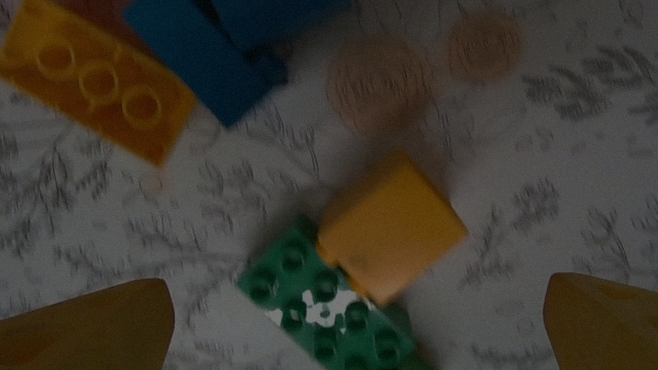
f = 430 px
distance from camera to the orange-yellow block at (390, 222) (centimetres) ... 13.7
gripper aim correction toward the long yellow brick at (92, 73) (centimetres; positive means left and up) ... 8.9, 2.9
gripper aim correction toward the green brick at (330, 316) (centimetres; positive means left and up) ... 0.9, -5.3
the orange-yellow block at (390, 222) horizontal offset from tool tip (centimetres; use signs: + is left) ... -1.1
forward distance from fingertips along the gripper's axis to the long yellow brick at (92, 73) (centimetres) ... 7.0
